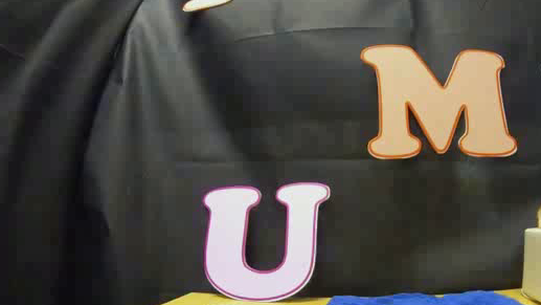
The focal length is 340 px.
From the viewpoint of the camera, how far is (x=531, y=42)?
679 millimetres

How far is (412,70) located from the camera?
724 millimetres

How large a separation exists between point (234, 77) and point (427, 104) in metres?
0.486

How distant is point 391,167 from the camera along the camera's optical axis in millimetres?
696

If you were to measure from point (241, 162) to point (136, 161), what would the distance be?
266 millimetres

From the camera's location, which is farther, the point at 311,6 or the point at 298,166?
the point at 311,6

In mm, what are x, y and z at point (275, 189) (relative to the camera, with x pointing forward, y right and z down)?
(768, 12, 95)

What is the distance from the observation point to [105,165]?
74.0 centimetres

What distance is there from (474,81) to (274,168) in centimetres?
53.4

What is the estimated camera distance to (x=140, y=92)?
33.93 inches

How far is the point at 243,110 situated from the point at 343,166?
298mm

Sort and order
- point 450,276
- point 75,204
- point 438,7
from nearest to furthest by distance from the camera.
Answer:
point 450,276, point 75,204, point 438,7

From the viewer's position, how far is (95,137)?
752 mm

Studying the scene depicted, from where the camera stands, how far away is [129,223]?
2.412 feet

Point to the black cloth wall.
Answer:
[40, 157]

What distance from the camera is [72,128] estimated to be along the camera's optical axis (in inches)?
27.44

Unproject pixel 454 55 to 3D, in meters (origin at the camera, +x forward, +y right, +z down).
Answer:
(0.723, 0.433, -0.304)

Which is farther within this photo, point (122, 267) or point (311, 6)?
point (311, 6)
